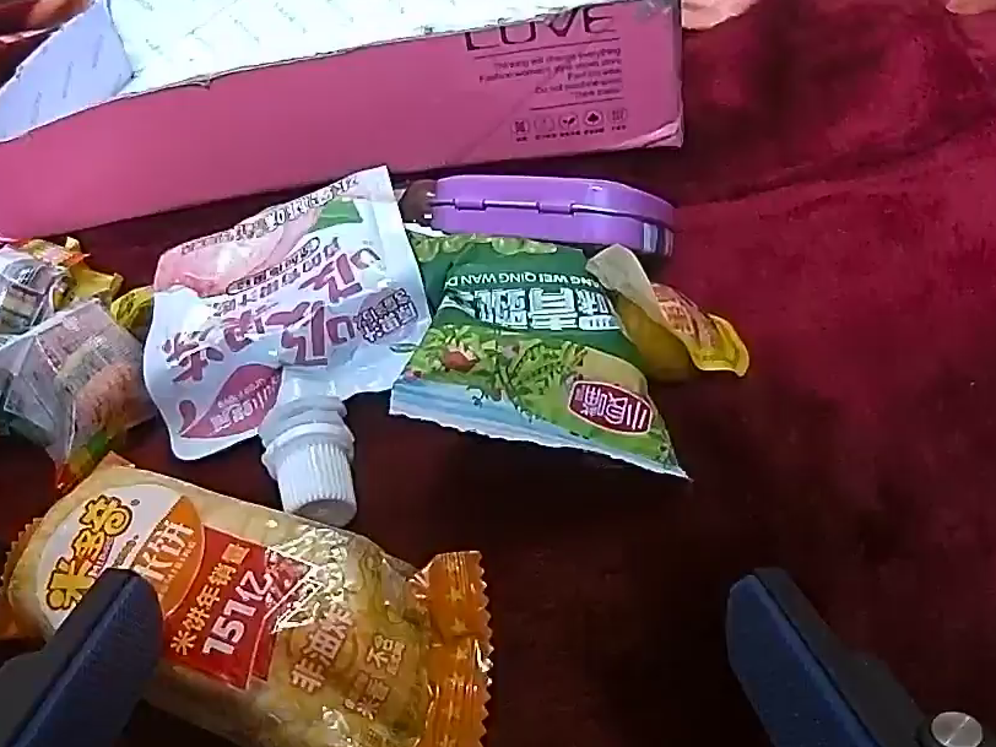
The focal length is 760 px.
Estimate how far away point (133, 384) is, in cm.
18.4
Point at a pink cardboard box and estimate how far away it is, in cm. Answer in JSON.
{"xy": [321, 130], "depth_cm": 22.8}
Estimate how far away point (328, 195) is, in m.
0.20
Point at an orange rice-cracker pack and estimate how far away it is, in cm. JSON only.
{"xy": [263, 665], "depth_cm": 11.0}
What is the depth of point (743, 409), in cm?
14.8
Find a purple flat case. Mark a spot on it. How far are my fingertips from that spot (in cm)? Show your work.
Where the fingertips would meet: pixel (452, 573), depth ~ 12.9 cm
Purple flat case: pixel (545, 210), depth ~ 17.1 cm
Forward = object depth - fingertip depth = 17.1 - 12.9 = 4.2 cm
Right of the fingertips ~ 2.2 cm
Down from the fingertips ~ -7.2 cm
Straight-line distance = sqrt(forward**2 + right**2 + down**2) = sqrt(4.2**2 + 2.2**2 + (-7.2)**2) = 8.6 cm
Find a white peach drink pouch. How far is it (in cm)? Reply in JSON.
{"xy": [272, 326], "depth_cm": 16.7}
